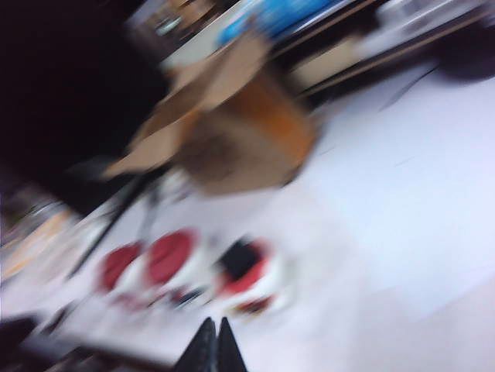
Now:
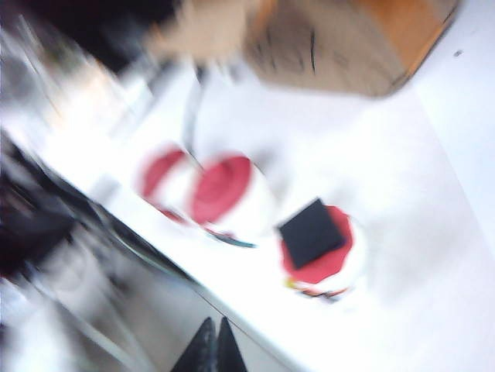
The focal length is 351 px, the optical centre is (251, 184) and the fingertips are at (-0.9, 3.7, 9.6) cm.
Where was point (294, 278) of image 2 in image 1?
[234, 293]
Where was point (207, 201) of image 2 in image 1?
[161, 259]
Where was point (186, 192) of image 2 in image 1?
[143, 269]
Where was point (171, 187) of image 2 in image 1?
[130, 274]
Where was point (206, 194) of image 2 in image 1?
[159, 256]
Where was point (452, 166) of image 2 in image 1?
[333, 213]
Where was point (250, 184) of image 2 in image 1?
[195, 244]
